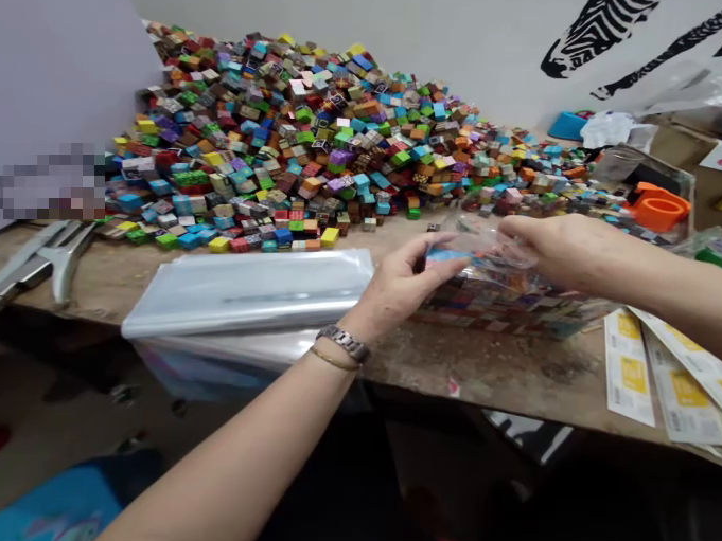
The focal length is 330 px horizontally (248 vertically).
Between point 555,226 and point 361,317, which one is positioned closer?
point 555,226

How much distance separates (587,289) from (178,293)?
0.421 metres

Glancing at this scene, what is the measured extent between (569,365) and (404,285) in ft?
0.867

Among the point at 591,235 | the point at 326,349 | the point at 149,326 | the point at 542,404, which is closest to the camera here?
the point at 591,235

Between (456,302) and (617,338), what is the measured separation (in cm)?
24.9

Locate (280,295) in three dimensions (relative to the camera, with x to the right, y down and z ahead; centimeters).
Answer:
(-9.9, 3.9, 44.6)

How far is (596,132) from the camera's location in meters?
0.951

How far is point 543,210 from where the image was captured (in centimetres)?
60.3

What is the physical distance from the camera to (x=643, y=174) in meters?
0.803

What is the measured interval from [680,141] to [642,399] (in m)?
0.985

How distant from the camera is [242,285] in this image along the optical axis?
44.8cm

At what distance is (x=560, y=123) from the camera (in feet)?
3.369

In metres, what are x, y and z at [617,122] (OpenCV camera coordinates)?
(0.823, -0.623, 0.911)

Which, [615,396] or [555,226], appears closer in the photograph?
[555,226]

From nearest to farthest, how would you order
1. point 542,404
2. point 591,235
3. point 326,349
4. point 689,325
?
point 689,325 → point 591,235 → point 326,349 → point 542,404

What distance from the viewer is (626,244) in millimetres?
202

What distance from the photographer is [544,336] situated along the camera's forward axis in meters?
0.423

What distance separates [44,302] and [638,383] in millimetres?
700

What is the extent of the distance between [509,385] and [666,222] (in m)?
0.611

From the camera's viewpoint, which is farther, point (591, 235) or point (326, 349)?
point (326, 349)

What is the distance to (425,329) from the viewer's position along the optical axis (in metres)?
0.423

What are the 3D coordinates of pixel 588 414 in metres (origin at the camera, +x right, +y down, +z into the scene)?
(0.233, 0.193, 0.354)

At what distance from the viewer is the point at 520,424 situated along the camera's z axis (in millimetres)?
834
